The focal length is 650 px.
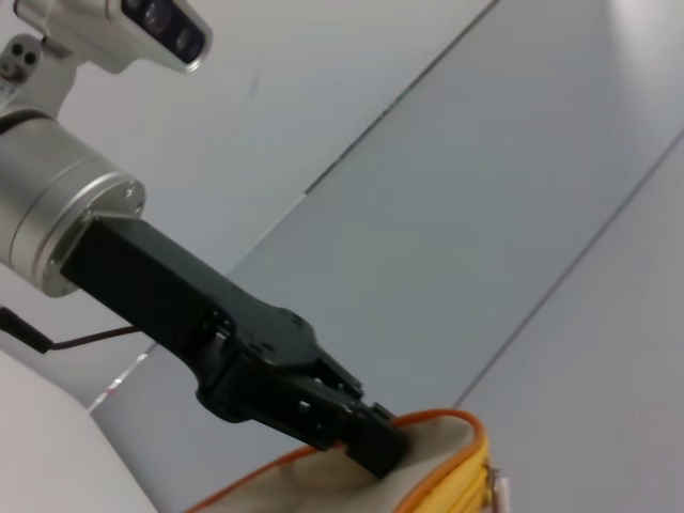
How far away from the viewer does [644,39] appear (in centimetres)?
79.9

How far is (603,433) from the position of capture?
0.549m

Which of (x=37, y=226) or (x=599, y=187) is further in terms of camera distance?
(x=599, y=187)

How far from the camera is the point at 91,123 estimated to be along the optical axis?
2.298ft

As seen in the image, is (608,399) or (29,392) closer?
(608,399)

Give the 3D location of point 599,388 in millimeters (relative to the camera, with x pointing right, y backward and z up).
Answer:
(219, -573, -115)

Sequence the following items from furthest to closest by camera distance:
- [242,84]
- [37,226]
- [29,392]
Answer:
1. [242,84]
2. [29,392]
3. [37,226]

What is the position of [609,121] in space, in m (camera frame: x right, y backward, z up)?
(0.297, -0.746, 0.156)

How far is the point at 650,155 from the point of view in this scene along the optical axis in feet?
2.282

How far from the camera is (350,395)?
0.227 metres

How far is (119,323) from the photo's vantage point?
816 millimetres

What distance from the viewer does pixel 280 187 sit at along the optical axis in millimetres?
878

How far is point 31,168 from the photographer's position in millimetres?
208

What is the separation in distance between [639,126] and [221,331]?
0.657 metres

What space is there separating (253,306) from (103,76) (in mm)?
559

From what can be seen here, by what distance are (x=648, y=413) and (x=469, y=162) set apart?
371mm

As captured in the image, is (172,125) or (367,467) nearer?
(367,467)

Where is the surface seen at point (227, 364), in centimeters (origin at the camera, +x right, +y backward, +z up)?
(-3.6, -19.2, -3.2)

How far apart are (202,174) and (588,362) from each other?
0.492 metres

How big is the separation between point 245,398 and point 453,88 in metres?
0.781

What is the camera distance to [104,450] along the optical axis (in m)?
0.711

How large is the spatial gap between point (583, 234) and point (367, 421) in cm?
51.5

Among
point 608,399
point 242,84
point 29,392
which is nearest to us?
point 608,399
